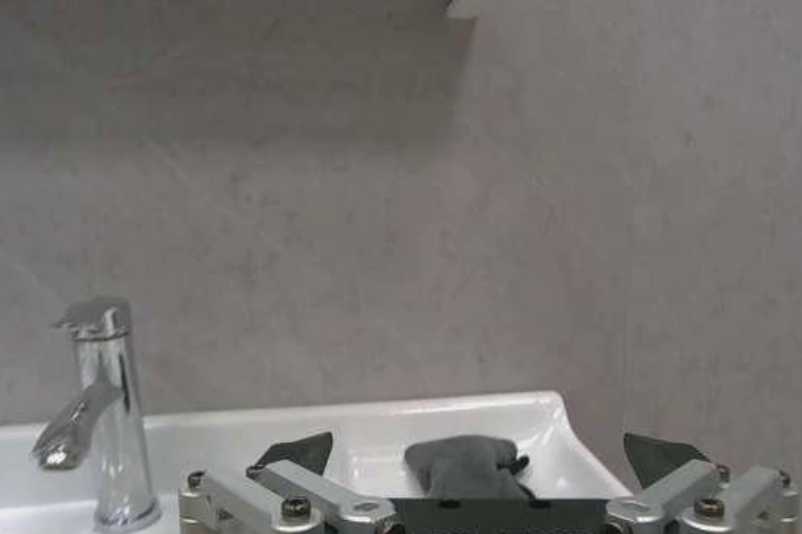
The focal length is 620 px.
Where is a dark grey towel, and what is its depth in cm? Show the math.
Position in the image: (462, 465)
Edges: (410, 467), (523, 467)
Apparent size = 523 − 410 = 113 px
Real size ≈ 10.3 cm
Distance = focal length × real size ÷ apparent size = 620 × 10.3 ÷ 113 = 56.5 cm
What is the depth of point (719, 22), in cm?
61.5
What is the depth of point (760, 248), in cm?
66.6
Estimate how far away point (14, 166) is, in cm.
51.5
